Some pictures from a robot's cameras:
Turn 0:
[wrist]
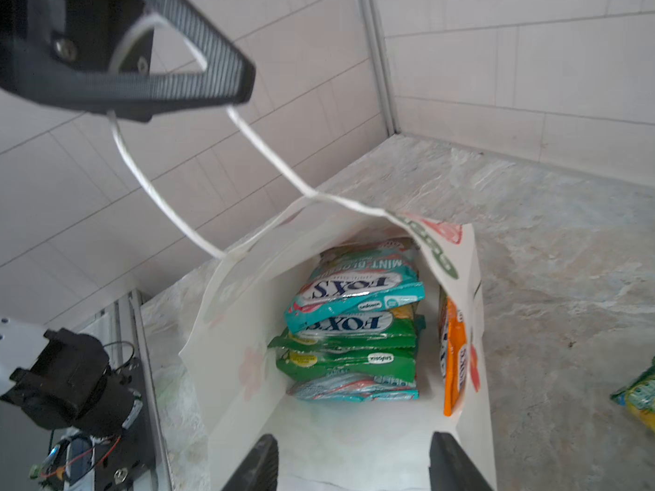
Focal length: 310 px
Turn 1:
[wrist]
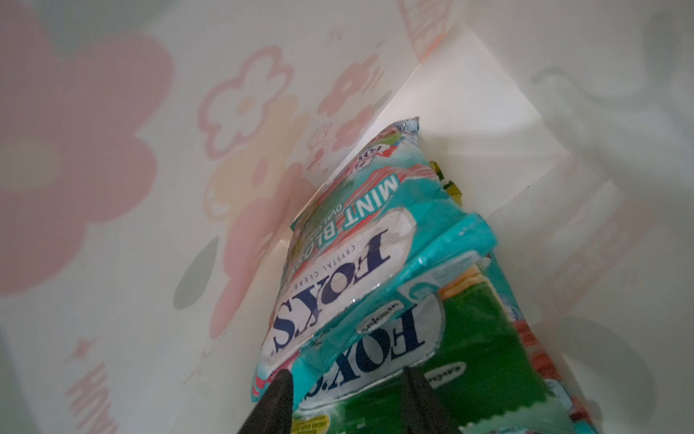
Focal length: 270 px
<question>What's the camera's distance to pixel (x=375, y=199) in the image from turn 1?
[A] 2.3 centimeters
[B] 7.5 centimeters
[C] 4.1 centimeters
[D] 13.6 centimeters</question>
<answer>[D]</answer>
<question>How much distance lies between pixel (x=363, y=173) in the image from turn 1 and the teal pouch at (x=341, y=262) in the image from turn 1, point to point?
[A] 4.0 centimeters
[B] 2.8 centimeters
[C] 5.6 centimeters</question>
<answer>[C]</answer>
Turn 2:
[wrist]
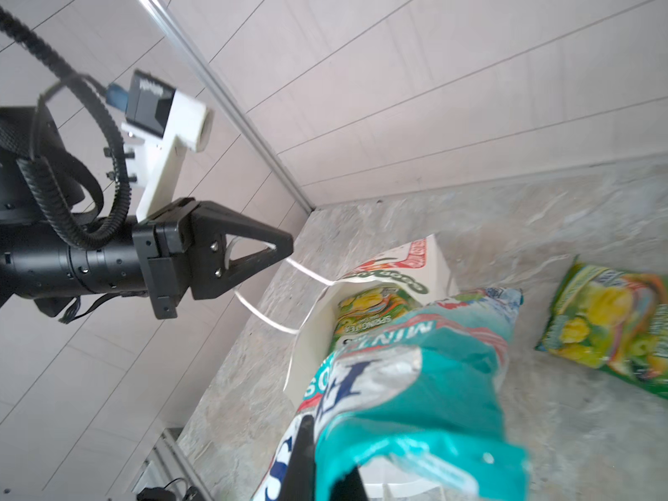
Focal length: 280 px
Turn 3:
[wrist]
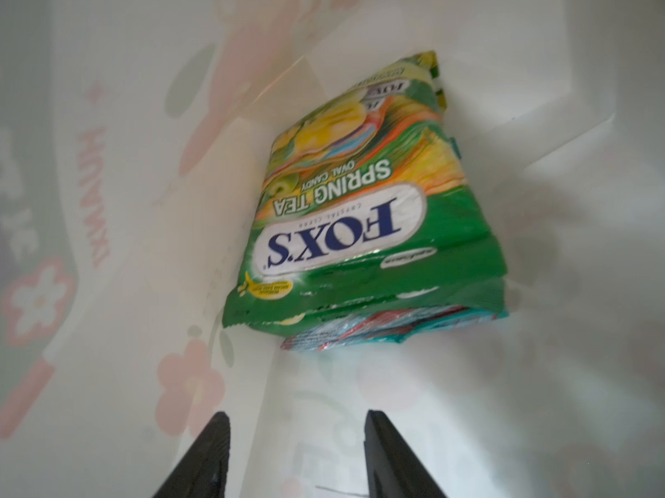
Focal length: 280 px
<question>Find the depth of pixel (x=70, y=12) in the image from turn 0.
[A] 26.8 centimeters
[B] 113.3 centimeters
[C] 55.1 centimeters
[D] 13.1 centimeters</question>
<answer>[D]</answer>
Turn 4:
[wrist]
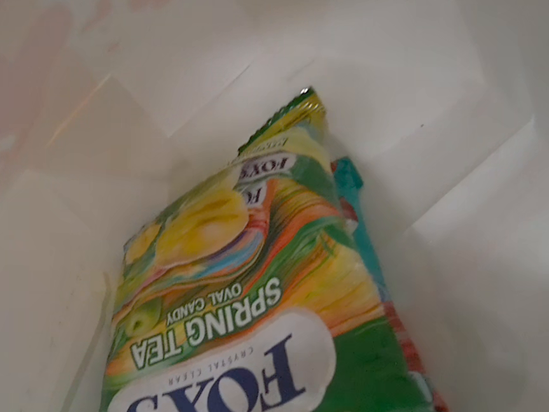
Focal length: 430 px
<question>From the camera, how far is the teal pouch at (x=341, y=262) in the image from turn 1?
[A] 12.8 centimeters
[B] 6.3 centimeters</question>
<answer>[A]</answer>
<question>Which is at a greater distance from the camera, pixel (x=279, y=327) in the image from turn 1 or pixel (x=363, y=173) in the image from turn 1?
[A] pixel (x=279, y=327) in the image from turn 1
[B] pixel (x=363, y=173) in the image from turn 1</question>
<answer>[B]</answer>
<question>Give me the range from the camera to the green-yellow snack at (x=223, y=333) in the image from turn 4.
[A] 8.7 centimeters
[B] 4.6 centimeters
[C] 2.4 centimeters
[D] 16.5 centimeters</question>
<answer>[D]</answer>
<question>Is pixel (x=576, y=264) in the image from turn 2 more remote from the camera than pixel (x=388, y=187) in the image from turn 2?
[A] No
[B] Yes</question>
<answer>[A]</answer>
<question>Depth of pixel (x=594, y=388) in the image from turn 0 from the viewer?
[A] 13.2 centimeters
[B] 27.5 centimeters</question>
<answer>[B]</answer>
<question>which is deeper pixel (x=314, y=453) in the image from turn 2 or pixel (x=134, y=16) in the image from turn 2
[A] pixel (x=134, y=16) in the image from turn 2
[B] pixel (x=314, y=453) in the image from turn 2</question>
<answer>[A]</answer>
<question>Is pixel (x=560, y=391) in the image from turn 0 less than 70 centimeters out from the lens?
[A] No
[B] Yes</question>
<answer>[B]</answer>
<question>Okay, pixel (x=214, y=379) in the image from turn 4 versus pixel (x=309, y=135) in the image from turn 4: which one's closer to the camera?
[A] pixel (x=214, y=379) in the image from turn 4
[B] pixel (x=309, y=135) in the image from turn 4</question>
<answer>[A]</answer>
